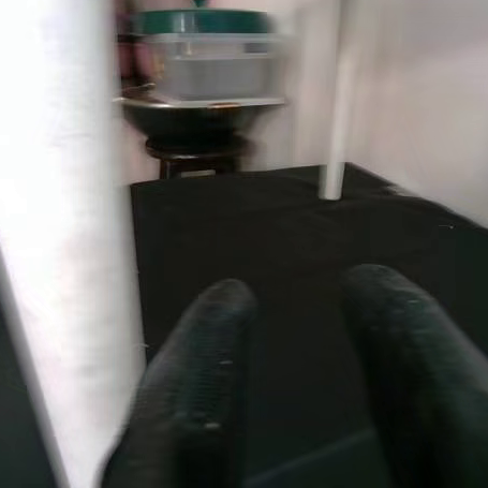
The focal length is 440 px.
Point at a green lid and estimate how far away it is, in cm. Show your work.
Position in the image: (179, 20)
Endpoints: (137, 21), (269, 20)
Apparent span = √((269 - 137)² + (21 - 20)²) = 132 px
Real span ≈ 27.7 cm
Distance = focal length × real span / apparent span = 440 × 27.7 / 132 = 92.3 cm
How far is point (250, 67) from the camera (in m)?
0.951
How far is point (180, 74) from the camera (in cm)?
90.1
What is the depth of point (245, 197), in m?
0.744
